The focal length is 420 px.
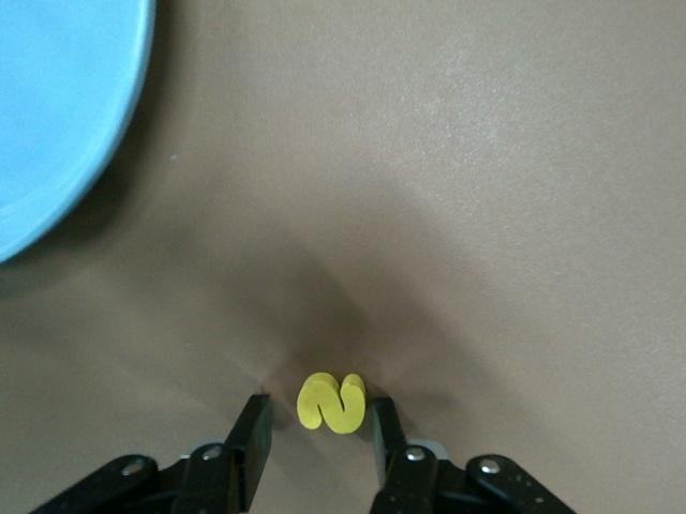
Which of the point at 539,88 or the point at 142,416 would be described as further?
the point at 142,416

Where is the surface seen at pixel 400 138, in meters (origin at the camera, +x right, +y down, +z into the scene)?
(0.018, -0.041, 0.137)

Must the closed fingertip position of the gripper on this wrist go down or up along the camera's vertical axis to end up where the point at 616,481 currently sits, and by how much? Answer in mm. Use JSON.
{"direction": "down", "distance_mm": 19}

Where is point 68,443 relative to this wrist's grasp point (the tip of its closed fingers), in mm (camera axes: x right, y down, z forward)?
(-101, 11, 1)

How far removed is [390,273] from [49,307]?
0.422 feet

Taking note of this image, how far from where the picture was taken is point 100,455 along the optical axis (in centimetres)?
16.5

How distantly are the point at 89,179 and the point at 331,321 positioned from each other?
0.088 m

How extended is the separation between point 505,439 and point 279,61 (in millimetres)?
155

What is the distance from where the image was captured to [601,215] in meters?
0.137

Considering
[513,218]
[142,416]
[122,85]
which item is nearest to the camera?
[122,85]

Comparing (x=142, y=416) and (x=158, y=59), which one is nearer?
(x=158, y=59)

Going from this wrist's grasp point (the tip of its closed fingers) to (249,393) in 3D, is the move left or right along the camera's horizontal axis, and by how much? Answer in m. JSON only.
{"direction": "left", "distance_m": 0.026}

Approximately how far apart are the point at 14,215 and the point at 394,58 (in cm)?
13.9

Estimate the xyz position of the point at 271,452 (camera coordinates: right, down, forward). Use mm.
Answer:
(-29, 74, 160)

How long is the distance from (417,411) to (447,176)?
0.085 meters

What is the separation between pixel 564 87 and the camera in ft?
0.430

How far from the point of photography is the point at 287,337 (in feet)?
0.497

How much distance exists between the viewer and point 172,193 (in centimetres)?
14.5

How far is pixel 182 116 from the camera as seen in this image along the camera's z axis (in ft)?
0.460

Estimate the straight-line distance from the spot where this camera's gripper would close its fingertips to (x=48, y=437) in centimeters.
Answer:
10.9

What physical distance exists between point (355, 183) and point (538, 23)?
76mm

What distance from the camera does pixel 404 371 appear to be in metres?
0.150

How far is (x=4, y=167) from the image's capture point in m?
0.142

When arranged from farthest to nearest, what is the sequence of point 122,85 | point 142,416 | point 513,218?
point 142,416
point 513,218
point 122,85

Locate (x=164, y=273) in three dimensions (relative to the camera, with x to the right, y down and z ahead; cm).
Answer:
(-6.6, 0.4, 15.0)

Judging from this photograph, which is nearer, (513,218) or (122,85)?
(122,85)

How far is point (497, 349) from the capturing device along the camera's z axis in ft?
0.482
